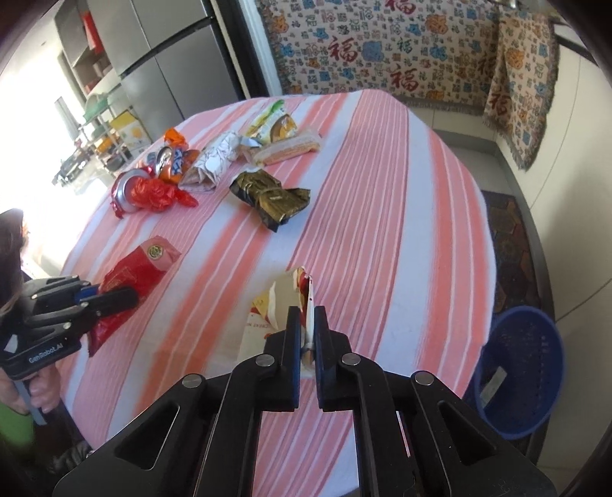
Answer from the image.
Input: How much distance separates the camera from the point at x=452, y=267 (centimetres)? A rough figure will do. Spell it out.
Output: Sixteen centimetres.
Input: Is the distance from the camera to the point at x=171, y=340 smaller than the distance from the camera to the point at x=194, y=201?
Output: Yes.
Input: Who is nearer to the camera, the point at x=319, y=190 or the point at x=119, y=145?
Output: The point at x=319, y=190.
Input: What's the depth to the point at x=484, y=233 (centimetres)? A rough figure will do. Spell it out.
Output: Seventeen centimetres.
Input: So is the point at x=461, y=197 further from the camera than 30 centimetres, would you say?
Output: No.
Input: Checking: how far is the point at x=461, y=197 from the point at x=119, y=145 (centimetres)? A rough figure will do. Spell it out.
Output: Two hundred thirty-eight centimetres.
